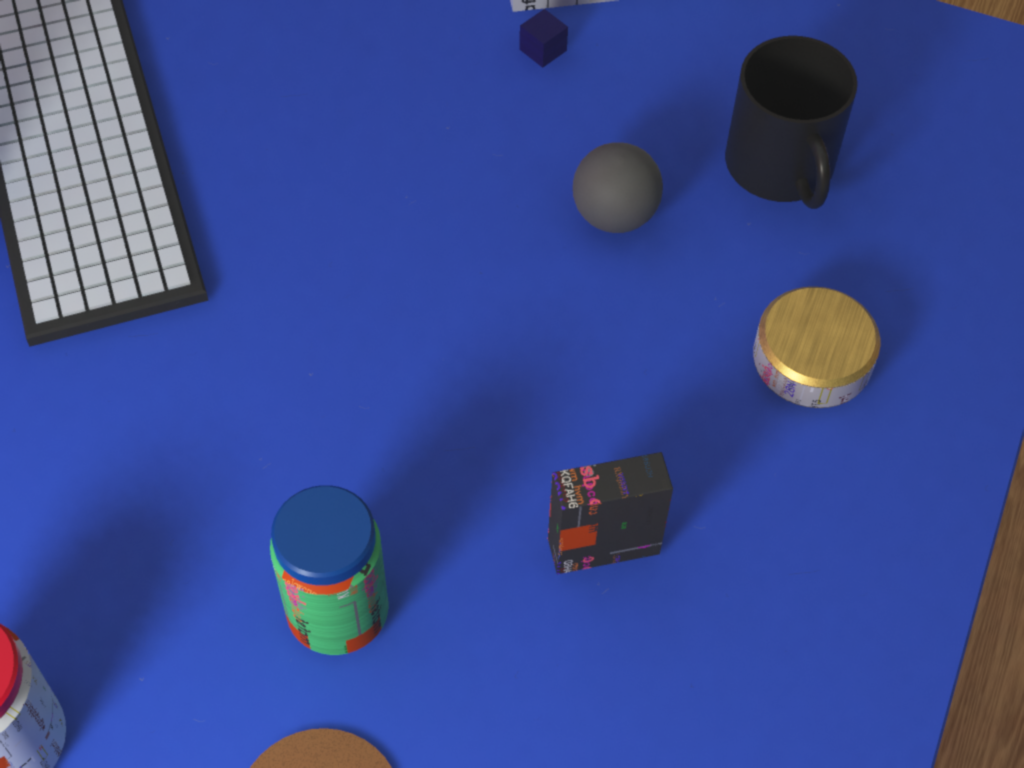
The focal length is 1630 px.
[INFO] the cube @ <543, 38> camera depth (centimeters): 129.1
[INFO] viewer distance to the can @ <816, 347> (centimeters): 113.0
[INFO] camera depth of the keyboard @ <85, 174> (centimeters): 122.6
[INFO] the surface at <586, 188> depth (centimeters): 118.2
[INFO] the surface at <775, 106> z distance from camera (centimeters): 127.2
